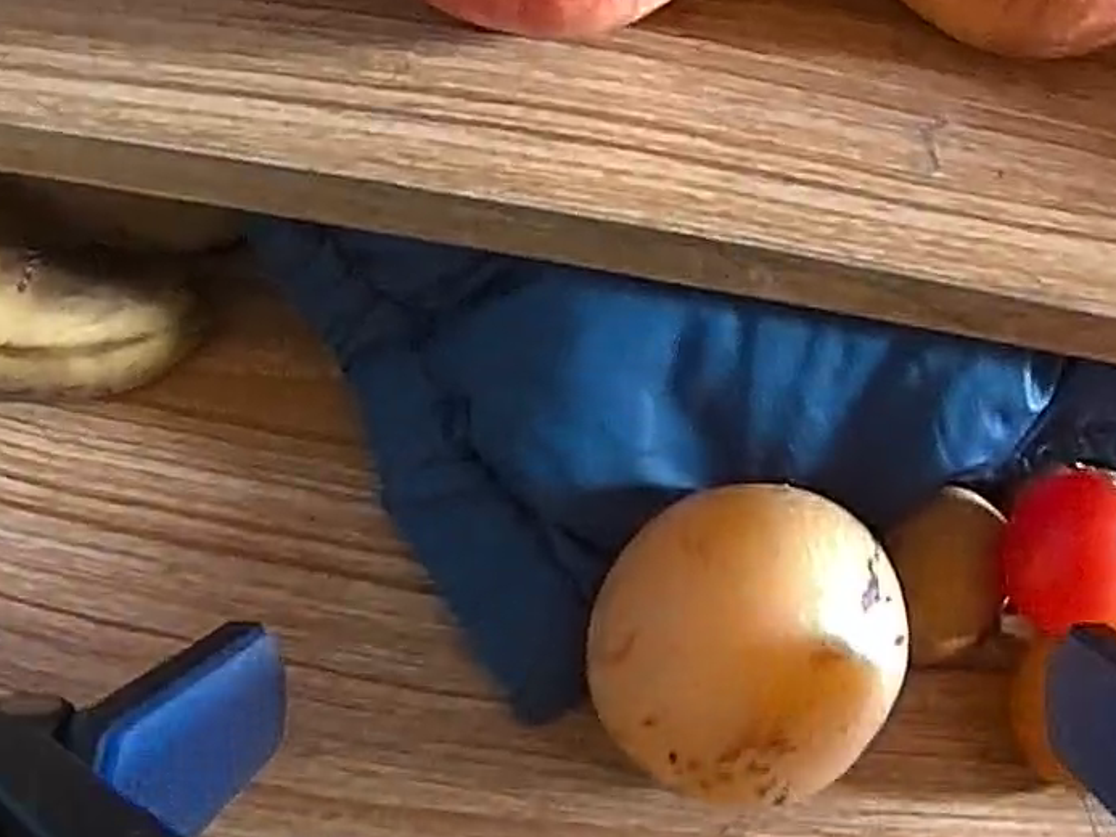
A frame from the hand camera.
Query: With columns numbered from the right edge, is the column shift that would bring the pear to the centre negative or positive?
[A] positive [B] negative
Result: A
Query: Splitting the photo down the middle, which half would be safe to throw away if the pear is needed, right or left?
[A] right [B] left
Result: B
